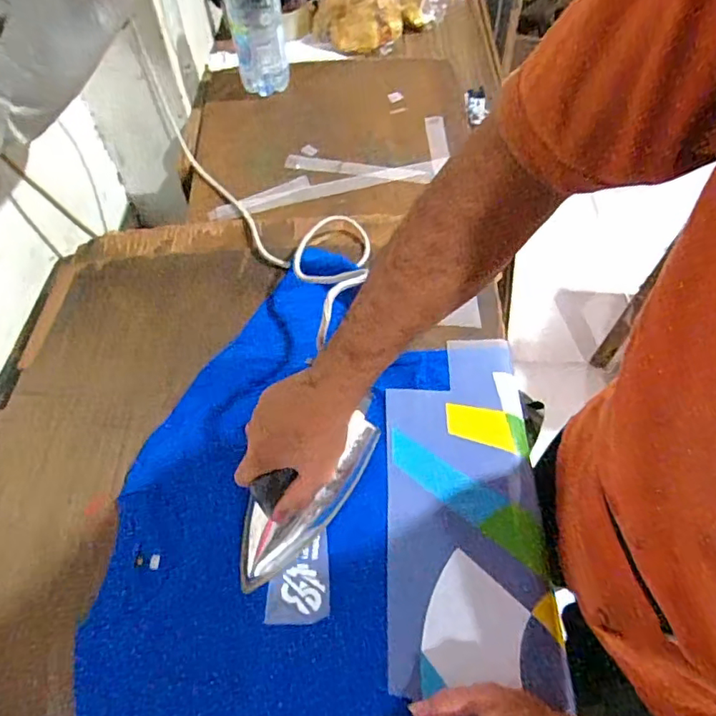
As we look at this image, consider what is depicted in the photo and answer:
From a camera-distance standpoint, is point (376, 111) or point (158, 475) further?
point (376, 111)

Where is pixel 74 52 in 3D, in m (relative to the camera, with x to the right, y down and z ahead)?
(-0.296, -0.318, 0.585)

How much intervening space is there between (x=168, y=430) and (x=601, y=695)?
0.552 metres

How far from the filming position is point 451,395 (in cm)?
63.6

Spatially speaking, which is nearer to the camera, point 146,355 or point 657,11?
point 657,11

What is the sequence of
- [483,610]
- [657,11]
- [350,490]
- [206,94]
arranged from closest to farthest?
1. [657,11]
2. [350,490]
3. [483,610]
4. [206,94]

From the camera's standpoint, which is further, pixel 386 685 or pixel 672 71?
pixel 386 685

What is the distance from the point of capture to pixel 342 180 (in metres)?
0.868

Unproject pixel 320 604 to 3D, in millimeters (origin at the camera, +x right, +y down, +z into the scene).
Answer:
(-35, 233, 511)

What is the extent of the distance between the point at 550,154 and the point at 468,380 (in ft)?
1.176

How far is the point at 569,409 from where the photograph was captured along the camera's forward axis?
1528 mm

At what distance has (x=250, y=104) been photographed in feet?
3.312

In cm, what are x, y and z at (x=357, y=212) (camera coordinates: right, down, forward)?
(-0.1, -21.5, 82.4)

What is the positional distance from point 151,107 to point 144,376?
0.547 m

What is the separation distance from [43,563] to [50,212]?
543 millimetres

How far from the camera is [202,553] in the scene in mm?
552

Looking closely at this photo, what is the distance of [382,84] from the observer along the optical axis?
3.322ft

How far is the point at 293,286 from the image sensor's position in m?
0.727

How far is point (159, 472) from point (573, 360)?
1.349m

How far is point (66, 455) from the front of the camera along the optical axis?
627 millimetres

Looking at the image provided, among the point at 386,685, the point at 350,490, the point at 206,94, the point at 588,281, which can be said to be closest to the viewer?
the point at 386,685

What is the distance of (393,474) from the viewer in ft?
1.933

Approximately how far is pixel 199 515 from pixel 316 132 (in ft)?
2.147
